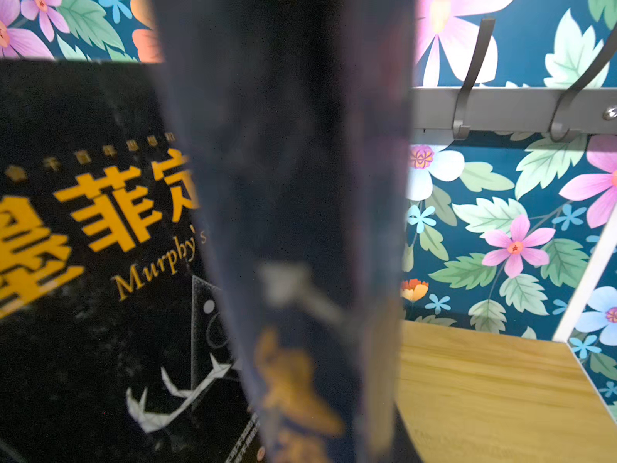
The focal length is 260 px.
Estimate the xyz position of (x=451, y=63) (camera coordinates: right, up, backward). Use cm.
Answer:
(13.1, 14.3, -21.8)

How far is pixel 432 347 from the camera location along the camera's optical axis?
223 millimetres

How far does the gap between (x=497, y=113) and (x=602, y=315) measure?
0.938ft

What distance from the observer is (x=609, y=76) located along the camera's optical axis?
0.595 feet

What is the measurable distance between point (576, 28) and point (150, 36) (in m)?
0.40

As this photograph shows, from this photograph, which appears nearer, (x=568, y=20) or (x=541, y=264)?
(x=568, y=20)

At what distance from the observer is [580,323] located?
28.3 centimetres

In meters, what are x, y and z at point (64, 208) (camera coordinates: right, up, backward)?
(-0.061, 0.006, -0.075)

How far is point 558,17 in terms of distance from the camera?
0.18 meters

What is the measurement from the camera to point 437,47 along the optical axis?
0.22m

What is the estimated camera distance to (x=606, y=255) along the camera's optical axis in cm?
16.8

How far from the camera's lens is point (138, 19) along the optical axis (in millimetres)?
294

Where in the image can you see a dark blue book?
(290,180)

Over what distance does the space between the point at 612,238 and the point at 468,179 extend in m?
0.12

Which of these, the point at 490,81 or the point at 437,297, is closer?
the point at 490,81

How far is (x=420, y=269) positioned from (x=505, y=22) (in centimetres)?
24.7

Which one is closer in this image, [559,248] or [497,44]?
[497,44]

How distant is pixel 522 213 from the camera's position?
25.3 centimetres
